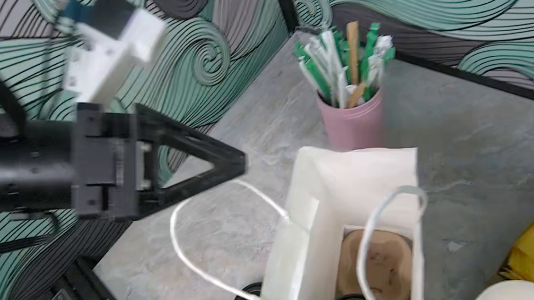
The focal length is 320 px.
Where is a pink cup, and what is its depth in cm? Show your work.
Pixel: (352, 124)
Opposite edges: (324, 124), (382, 117)
Apparent span = √((382 − 324)² + (124 − 117)²) = 58 px
True span ≈ 9.8 cm
Distance from the camera = focal length × true span ÷ apparent span = 320 × 9.8 ÷ 58 = 54.1 cm
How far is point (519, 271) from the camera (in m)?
0.411
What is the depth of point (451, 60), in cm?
66.9
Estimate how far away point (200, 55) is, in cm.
71.7
